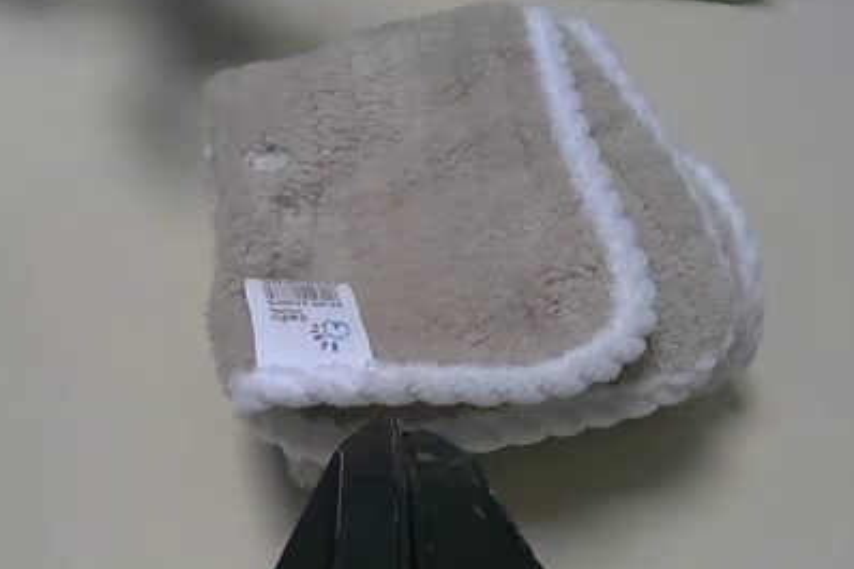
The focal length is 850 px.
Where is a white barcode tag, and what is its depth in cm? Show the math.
Position in the image: (305, 321)
Edges: (252, 323), (361, 323)
Size in pixels = 361 - 252 = 109 px
Physical size ~ 2.3 cm
Depth = focal length * physical size / size in pixels = 850 * 2.3 / 109 = 17.9 cm
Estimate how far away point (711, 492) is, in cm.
22.0
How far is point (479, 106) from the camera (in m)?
0.241
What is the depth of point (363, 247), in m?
0.213
